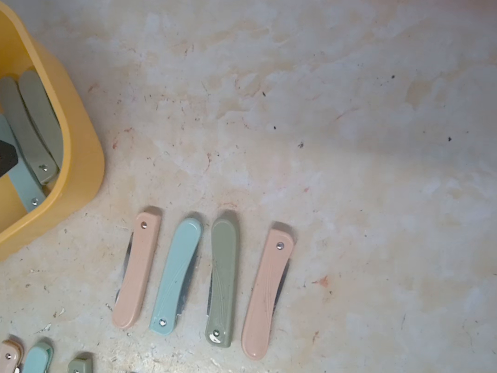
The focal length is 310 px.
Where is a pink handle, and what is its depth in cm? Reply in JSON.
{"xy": [278, 244], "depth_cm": 24.2}
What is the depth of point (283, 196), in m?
0.24
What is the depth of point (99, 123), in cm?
27.1
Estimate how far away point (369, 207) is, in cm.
23.1
